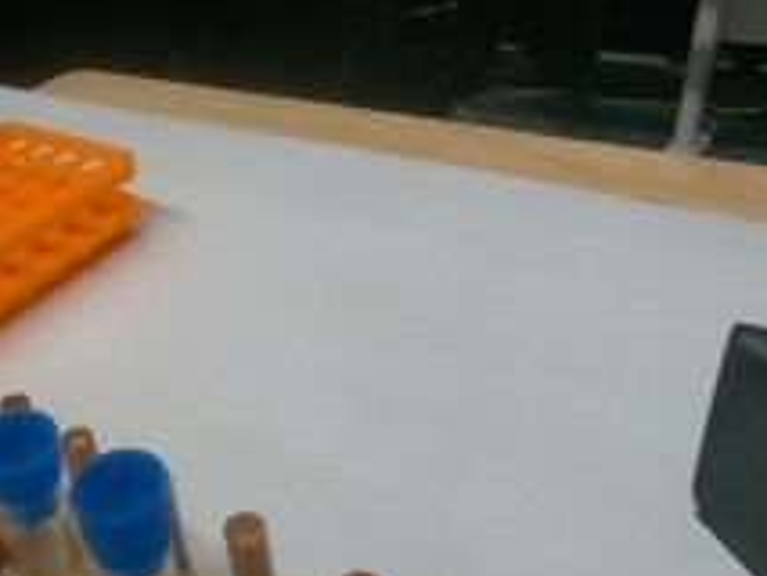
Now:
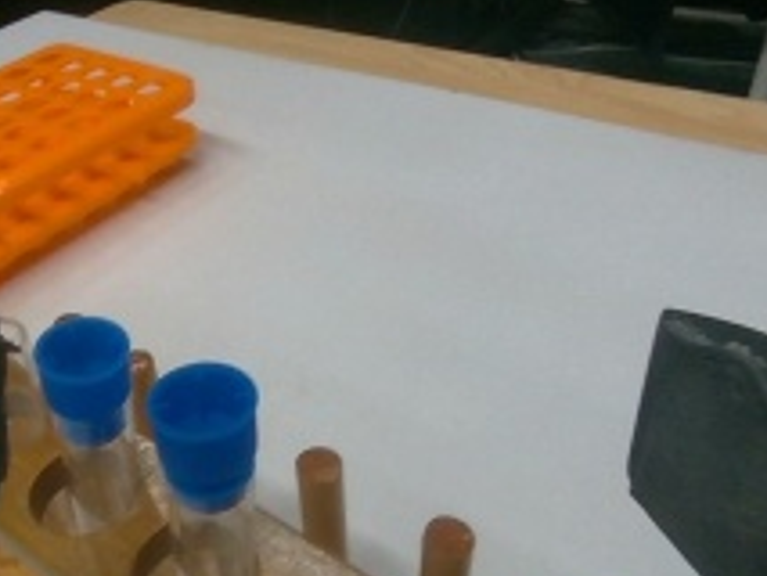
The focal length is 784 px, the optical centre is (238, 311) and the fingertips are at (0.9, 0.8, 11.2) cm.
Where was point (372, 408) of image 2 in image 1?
[310, 465]
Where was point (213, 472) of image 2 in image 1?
[132, 549]
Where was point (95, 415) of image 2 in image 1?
[29, 499]
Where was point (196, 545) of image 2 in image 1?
out of view
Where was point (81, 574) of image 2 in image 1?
out of view
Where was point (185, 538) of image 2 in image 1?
out of view
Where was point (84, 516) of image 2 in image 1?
out of view
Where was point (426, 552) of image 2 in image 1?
out of view
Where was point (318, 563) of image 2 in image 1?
out of view
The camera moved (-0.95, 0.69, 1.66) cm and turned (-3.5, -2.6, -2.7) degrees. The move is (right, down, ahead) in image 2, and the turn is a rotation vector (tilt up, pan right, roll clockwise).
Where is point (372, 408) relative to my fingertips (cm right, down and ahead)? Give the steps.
Same point in image 1: (310, 465)
Lens distortion: small
With the camera's turn undone = (310, 465) rotated by (3.5, 2.6, 2.7) degrees = (339, 420)
Disparity in x = 339 - 372 = -33 px
Pixels from centre = 339 - 238 = 101 px
Depth = (focal length * move right - pixels from centre * move ahead) / disparity = (784 * (-0.95) - 101 * 1.66) / (-33) = (-744.8 - 167.66) / (-33) = -912.46 / (-33) = 27.7 cm
Right of the camera = (x - centre x) * depth / focal length = (372 - 238) * 27.7 / 784 = 4.7 cm
Down from the camera = (y - centre y) * depth / focal length = (408 - 311) * 27.7 / 784 = 3.4 cm
From the fingertips = (right, down, depth) - fingertips = (4.7, 3.4, 27.7) - (0.9, 0.8, 11.2) = (3.8, 2.6, 16.5) cm
Is that point where the fingertips would close? no
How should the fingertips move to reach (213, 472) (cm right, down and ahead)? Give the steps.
Same point in image 1: (132, 549)
Lens distortion: small
With the camera's turn undone = (132, 549) rotated by (3.5, 2.6, 2.7) degrees = (160, 492)
Disparity in x = 160 - 213 = -53 px
Pixels from centre = 160 - 238 = -78 px
Depth = (focal length * move right - pixels from centre * move ahead) / disparity = (784 * (-0.95) - (-78) * 1.66) / (-53) = (-744.8 - (-129.48)) / (-53) = -615.32 / (-53) = 11.6 cm
Right of the camera = (x - centre x) * depth / focal length = (213 - 238) * 11.6 / 784 = -0.4 cm
Down from the camera = (y - centre y) * depth / focal length = (472 - 311) * 11.6 / 784 = 2.4 cm
From the fingertips = (right, down, depth) - fingertips = (-0.4, 2.4, 11.6) - (0.9, 0.8, 11.2) = (-1.3, 1.6, 0.4) cm
Is that point where the fingertips would close? maybe
